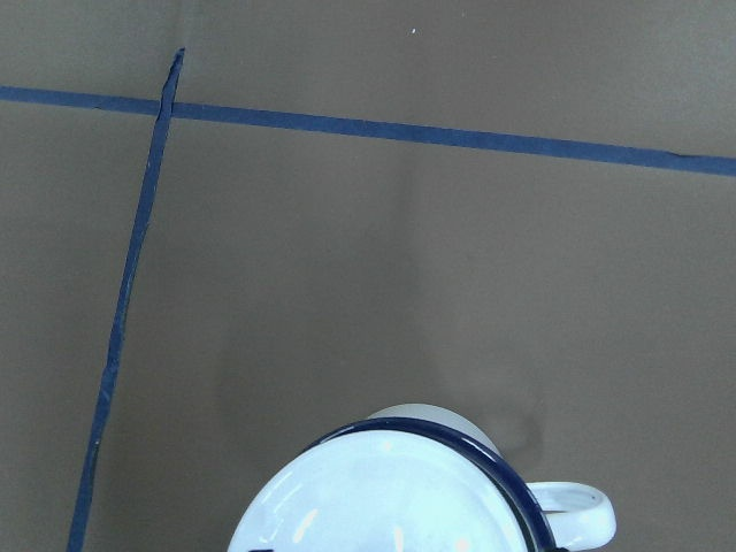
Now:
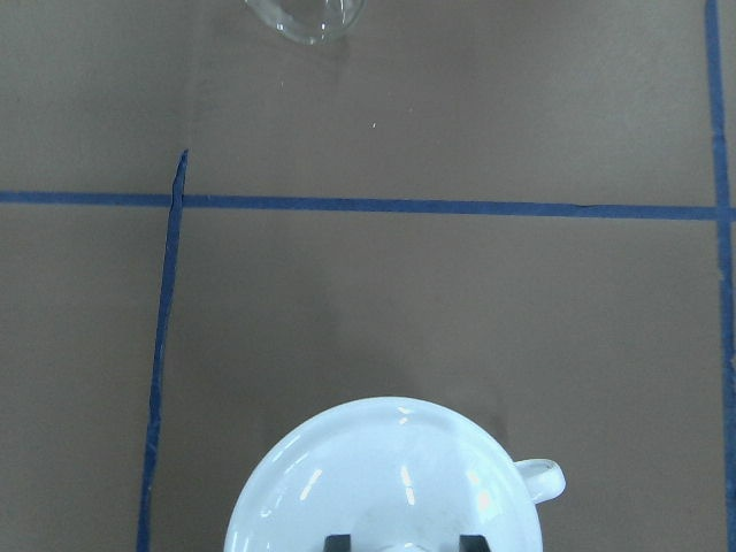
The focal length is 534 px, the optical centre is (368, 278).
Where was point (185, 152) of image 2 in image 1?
[181, 51]
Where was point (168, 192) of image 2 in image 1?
[156, 98]
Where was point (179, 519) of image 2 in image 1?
[128, 489]
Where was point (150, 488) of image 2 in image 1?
[98, 447]
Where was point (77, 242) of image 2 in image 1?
[49, 148]
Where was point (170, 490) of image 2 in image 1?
[121, 453]
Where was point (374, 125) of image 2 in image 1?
[415, 31]
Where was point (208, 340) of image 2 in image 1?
[184, 281]
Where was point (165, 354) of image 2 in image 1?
[132, 292]
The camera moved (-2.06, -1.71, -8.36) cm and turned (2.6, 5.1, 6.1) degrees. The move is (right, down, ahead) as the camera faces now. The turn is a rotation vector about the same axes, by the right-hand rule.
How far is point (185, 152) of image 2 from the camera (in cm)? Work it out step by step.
Match in image 1: (181, 51)
Lens distortion: small
Without the rotation = (181, 51) rotated by (-2.6, -5.1, -6.1) degrees = (107, 95)
Shift in x = 107 − 185 = -78 px
Pixels from centre = 107 − 368 = -261 px
Depth = (focal length × move right − pixels from centre × move ahead) / shift = (534 × (-2.06) − (-261) × (-8.36)) / (-78) = (-1100.04 − 2181.96) / (-78) = -3282 / (-78) = 42.1 cm
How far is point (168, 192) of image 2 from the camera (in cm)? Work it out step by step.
Match in image 1: (156, 98)
Lens distortion: small
Without the rotation = (156, 98) rotated by (-2.6, -5.1, -6.1) degrees = (85, 144)
Shift in x = 85 − 168 = -83 px
Pixels from centre = 85 − 368 = -283 px
Depth = (focal length × move right − pixels from centre × move ahead) / shift = (534 × (-2.06) − (-283) × (-8.36)) / (-83) = (-1100.04 − 2365.88) / (-83) = -3465.92 / (-83) = 41.8 cm
